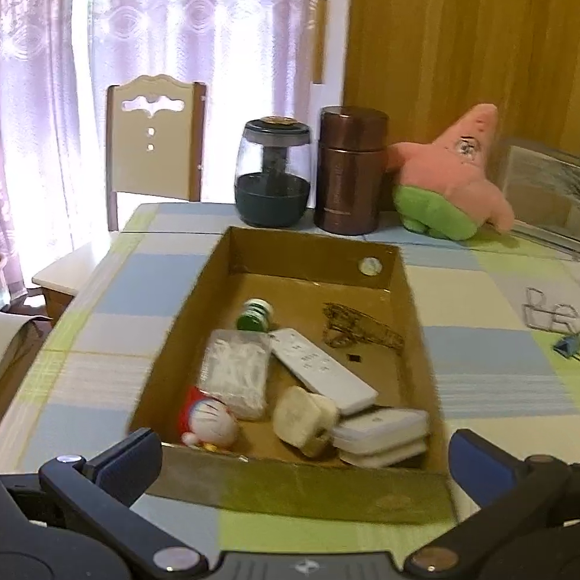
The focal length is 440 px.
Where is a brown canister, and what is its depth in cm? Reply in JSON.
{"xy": [353, 134], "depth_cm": 61.1}
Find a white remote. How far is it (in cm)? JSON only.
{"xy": [313, 367], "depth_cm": 39.2}
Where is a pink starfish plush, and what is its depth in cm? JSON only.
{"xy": [448, 166], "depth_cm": 63.3}
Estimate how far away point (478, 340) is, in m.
0.485
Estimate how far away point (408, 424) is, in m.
0.304
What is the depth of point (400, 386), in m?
0.401
